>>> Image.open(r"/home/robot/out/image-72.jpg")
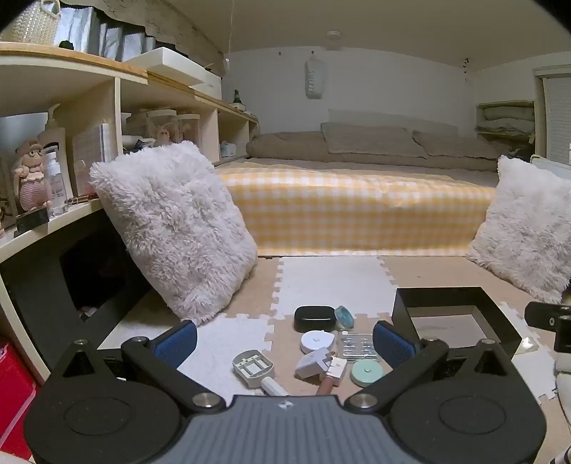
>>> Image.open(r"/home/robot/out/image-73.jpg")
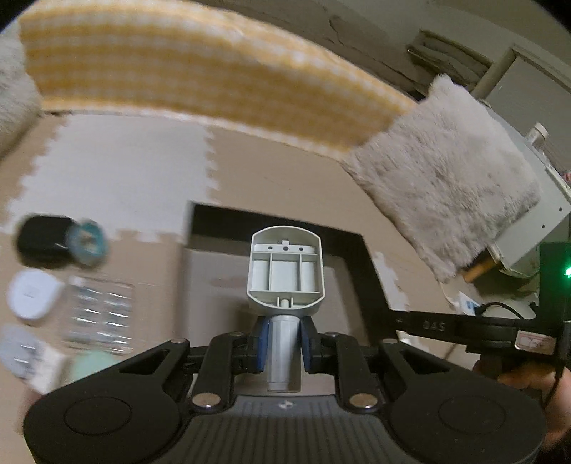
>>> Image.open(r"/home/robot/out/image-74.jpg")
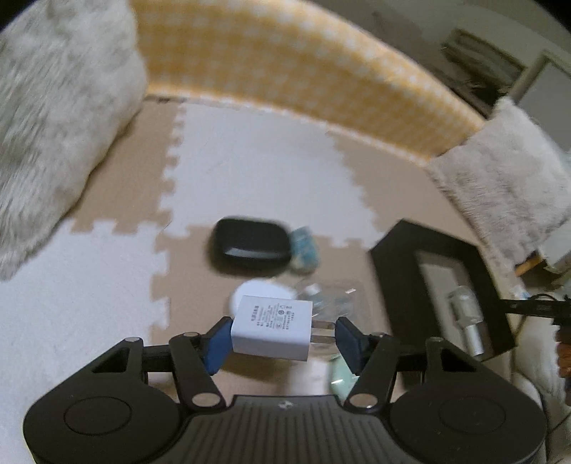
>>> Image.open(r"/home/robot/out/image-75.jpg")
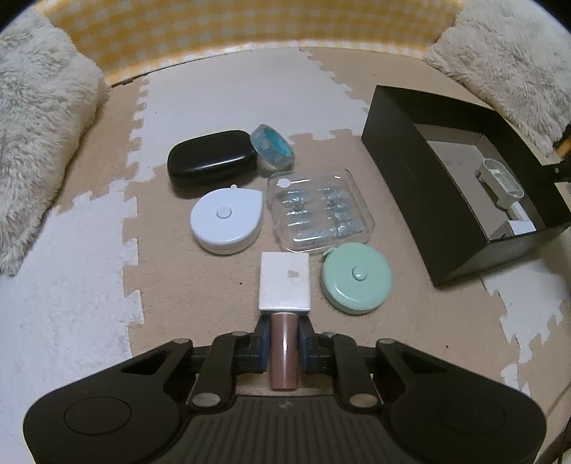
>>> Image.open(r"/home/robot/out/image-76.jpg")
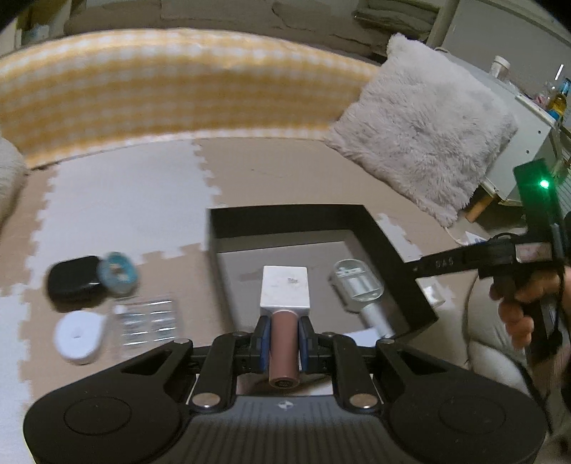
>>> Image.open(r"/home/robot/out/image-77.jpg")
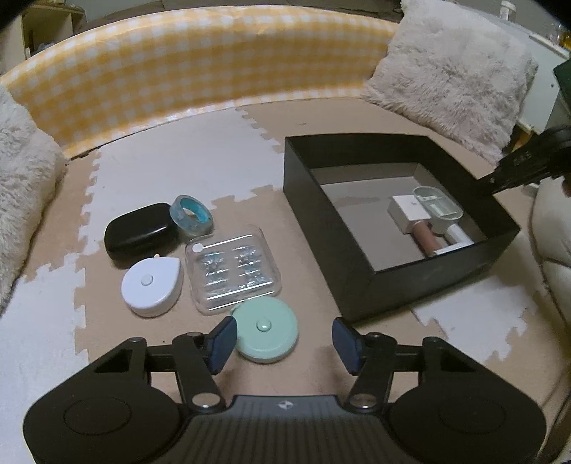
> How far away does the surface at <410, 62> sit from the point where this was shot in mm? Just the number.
419
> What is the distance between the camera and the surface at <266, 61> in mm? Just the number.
410
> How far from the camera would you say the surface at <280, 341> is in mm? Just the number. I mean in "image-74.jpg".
133
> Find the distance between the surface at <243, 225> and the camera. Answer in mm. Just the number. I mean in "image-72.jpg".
654
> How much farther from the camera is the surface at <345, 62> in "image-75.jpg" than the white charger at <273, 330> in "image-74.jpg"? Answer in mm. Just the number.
227
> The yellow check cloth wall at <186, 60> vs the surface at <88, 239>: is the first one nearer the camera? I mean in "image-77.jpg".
no
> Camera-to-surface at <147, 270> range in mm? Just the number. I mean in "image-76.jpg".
271
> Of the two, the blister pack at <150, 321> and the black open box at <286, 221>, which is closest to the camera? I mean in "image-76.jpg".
blister pack
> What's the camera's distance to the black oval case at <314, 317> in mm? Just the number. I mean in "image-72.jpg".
468
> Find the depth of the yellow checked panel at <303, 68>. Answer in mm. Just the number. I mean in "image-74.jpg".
359
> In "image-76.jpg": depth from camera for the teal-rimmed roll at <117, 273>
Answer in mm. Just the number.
247
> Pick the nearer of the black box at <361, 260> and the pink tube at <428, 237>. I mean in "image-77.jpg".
black box
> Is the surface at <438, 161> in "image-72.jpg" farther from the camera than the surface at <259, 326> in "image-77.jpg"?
yes
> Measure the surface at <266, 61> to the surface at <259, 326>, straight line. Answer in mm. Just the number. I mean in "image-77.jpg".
486
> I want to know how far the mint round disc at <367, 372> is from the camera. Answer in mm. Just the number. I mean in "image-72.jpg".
358
